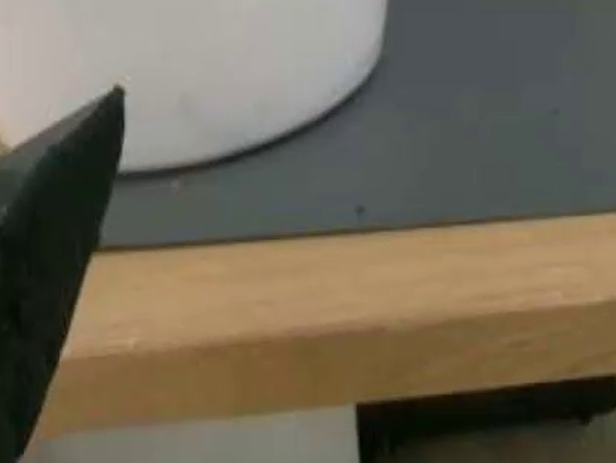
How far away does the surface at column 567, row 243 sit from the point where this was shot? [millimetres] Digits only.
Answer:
239
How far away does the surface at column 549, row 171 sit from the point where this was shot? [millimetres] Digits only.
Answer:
268
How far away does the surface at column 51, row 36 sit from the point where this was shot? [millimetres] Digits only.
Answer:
261
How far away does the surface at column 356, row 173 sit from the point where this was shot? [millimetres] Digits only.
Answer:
281
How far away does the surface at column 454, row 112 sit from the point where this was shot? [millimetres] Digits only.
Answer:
309
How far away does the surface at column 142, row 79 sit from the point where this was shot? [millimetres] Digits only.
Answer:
268
